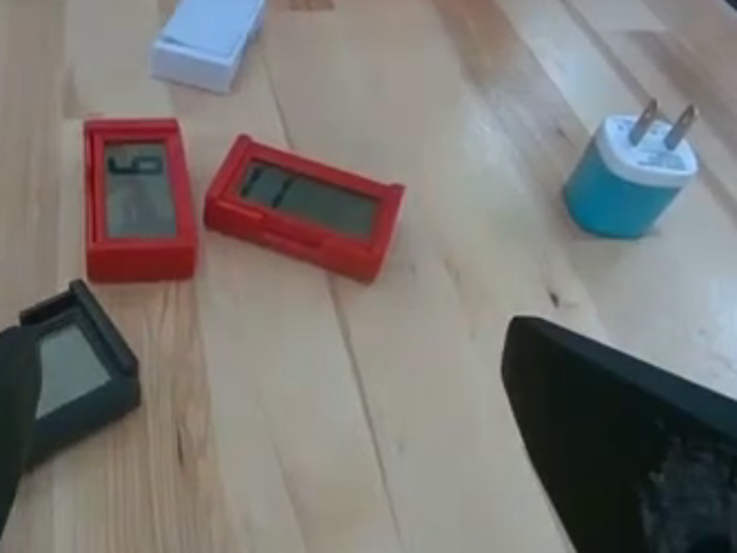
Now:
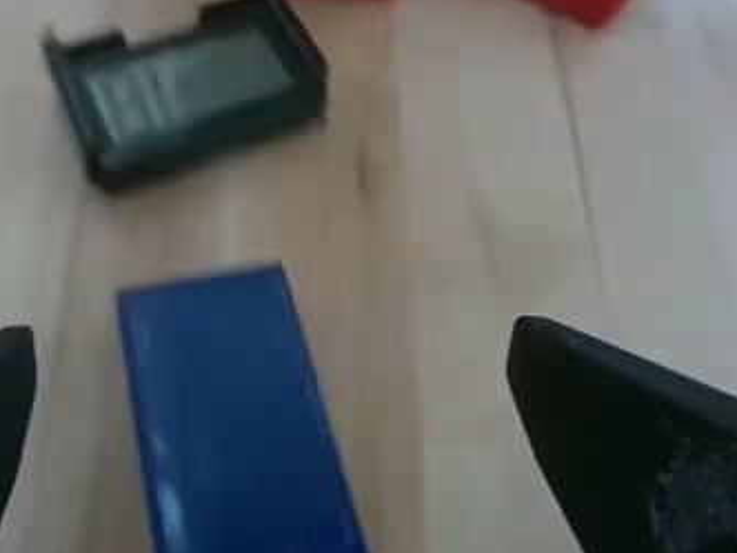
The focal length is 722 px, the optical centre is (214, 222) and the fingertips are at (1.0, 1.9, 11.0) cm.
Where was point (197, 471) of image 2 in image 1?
out of view
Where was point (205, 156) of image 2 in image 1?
[38, 458]
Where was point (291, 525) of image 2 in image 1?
out of view
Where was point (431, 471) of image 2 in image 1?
out of view
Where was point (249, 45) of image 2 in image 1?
[66, 344]
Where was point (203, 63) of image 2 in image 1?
[25, 369]
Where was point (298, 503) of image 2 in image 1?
out of view
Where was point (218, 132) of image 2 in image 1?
[47, 432]
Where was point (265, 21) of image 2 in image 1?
[80, 320]
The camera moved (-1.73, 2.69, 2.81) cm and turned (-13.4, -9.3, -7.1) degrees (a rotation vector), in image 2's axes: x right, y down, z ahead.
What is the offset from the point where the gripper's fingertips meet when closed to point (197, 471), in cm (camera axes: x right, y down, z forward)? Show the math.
Same point in image 1: out of view, so can't triangulate
Depth ≈ 10.0 cm
Right of the camera = (x − centre x) × depth ÷ focal length = (197 − 214) × 10.0 ÷ 722 = -0.2 cm
Down from the camera = (y − centre y) × depth ÷ focal length = (471 − 222) × 10.0 ÷ 722 = 3.4 cm
Offset = (right, down, depth) − fingertips = (-0.2, 3.4, 10.0) − (1.0, 1.9, 11.0) = (-1.2, 1.5, -1.0) cm
Would the fingertips close on that exact spot? maybe
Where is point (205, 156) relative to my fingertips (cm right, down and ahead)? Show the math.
Same point in image 1: (38, 458)
Lens distortion: small
With the camera's turn undone = (38, 458) rotated by (13.4, 9.3, 7.1) degrees = (148, 263)
Shift in y = 263 − 156 = 107 px
Pixels from centre = 263 − 222 = 41 px
Depth = (focal length × move down − pixels from centre × move ahead) ÷ shift = (722 × 2.69 − 41 × 2.81) ÷ 107 = (1942.18 − 115.21) ÷ 107 = 1826.97 ÷ 107 = 17.1 cm
Right of the camera = (x − centre x) × depth ÷ focal length = (205 − 214) × 17.1 ÷ 722 = -0.2 cm
Down from the camera = (y − centre y) × depth ÷ focal length = (156 − 222) × 17.1 ÷ 722 = -1.6 cm
Offset = (right, down, depth) − fingertips = (-0.2, -1.6, 17.1) − (1.0, 1.9, 11.0) = (-1.2, -3.5, 6.1) cm
Would the fingertips close on that exact spot? no
